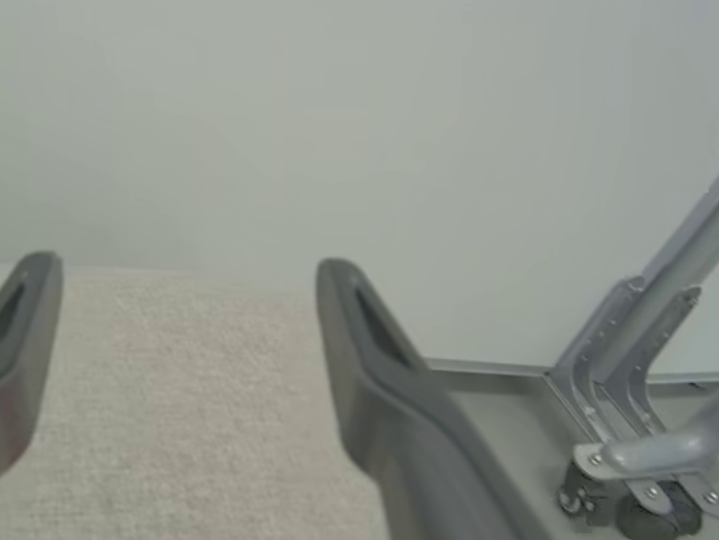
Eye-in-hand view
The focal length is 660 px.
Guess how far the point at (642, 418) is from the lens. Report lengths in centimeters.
94.0 cm
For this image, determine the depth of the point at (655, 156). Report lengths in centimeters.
78.4 cm
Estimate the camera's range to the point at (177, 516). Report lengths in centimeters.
22.6 cm
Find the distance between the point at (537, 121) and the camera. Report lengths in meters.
0.694 m
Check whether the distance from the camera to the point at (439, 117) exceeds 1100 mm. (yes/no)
No
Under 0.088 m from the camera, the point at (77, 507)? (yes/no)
No
